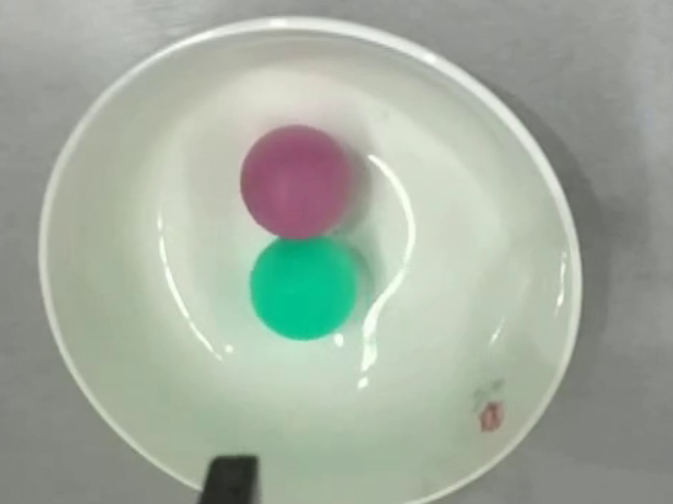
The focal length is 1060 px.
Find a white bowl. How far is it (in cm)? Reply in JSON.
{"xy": [379, 412], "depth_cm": 40.6}
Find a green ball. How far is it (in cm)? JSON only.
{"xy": [303, 281], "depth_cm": 37.2}
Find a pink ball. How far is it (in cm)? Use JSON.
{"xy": [295, 168], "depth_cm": 36.9}
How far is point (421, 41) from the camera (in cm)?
37.6
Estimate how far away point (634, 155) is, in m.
0.385
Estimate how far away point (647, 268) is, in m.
0.404
